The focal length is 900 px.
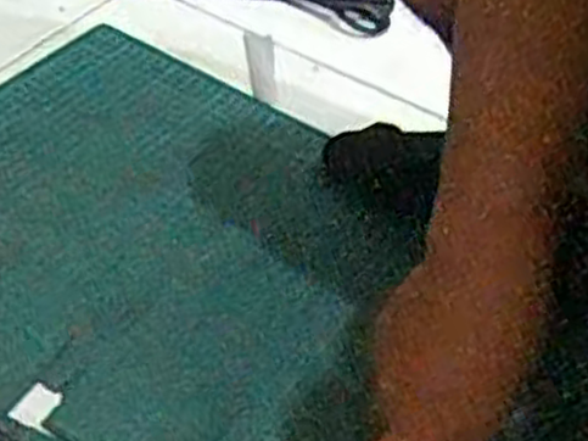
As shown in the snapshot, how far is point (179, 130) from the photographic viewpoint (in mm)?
724

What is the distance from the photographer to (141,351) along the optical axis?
55.7cm

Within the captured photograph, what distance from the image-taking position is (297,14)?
34.04 inches

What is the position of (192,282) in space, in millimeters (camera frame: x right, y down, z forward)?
(-69, 42, 609)

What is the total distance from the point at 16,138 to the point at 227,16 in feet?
0.828

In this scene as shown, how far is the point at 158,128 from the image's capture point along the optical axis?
28.50 inches

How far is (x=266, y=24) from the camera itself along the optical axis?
84.4cm

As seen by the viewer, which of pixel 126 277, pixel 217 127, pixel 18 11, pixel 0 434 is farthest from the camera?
pixel 18 11

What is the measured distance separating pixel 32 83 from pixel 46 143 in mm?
69

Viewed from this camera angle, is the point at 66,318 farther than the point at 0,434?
Yes

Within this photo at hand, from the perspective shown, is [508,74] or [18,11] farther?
[18,11]

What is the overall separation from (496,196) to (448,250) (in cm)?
3.5

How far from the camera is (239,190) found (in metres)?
0.678

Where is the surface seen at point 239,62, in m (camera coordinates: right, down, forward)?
(-0.050, -0.137, 0.804)

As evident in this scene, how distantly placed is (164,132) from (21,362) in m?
0.252

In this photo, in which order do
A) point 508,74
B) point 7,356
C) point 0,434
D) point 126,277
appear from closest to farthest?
point 508,74 → point 0,434 → point 7,356 → point 126,277

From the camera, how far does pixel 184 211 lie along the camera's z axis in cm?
65.8

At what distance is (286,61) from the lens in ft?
2.677

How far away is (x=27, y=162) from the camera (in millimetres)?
666

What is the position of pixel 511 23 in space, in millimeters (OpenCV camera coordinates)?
(93, -85, 420)

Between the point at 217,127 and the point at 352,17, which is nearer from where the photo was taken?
the point at 217,127

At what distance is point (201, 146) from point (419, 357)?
12.05 inches

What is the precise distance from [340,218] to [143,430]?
0.723 feet
